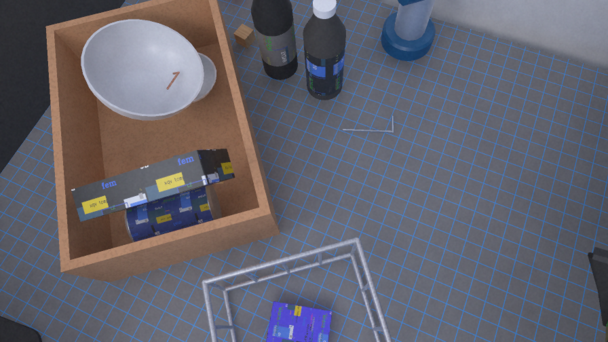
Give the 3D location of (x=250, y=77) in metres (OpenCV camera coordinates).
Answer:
(-0.094, -0.162, 0.724)

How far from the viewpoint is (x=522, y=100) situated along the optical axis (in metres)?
0.685

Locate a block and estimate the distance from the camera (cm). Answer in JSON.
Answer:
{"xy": [244, 36], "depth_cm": 72.5}

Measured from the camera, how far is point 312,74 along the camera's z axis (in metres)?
0.641

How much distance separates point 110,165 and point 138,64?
17.0cm

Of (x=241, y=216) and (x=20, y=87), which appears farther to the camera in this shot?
(x=20, y=87)

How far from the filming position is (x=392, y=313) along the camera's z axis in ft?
1.895

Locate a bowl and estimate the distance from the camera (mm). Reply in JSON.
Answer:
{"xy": [142, 69], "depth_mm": 637}

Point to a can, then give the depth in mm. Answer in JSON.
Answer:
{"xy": [172, 214], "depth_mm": 573}

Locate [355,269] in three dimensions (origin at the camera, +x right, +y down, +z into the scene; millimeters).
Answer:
(73, 140, 593)

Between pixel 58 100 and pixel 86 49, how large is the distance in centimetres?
8.5

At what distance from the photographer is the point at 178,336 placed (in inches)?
22.83

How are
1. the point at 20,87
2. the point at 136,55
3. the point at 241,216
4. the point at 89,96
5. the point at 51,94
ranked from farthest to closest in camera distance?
the point at 20,87
the point at 89,96
the point at 136,55
the point at 51,94
the point at 241,216

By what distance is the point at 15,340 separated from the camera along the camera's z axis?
0.579 meters

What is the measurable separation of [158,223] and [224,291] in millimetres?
133

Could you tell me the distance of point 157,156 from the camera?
67.6cm

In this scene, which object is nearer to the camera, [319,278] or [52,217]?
[319,278]

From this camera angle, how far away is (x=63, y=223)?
1.707 feet

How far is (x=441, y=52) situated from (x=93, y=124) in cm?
59.8

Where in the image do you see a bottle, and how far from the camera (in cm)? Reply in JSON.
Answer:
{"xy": [324, 51], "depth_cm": 57.8}

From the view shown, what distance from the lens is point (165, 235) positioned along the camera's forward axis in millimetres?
509
